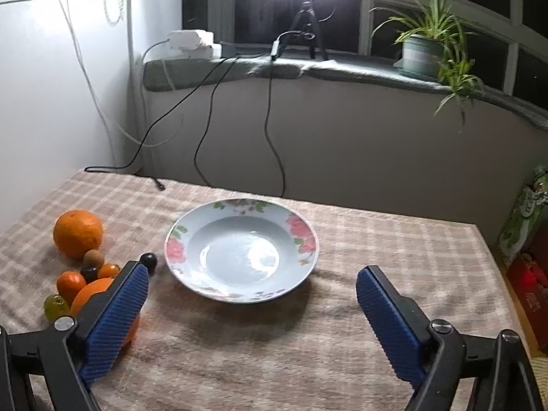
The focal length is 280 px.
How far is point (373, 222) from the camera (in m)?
0.404
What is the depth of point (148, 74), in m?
0.674
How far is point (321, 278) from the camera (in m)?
0.311
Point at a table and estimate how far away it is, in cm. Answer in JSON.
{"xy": [294, 403], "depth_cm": 18.3}
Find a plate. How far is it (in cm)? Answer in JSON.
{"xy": [176, 241], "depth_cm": 32.7}
